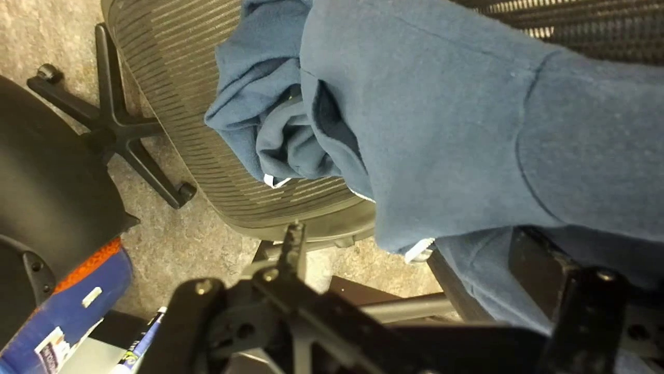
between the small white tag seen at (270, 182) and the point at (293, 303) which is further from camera small white tag seen at (270, 182)
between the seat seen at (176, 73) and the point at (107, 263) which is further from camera point at (107, 263)
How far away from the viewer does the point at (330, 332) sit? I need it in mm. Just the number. 85
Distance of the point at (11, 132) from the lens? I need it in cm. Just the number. 68.8
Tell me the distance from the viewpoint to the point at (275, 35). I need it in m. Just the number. 0.482
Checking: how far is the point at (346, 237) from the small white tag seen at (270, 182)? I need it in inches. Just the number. 6.4
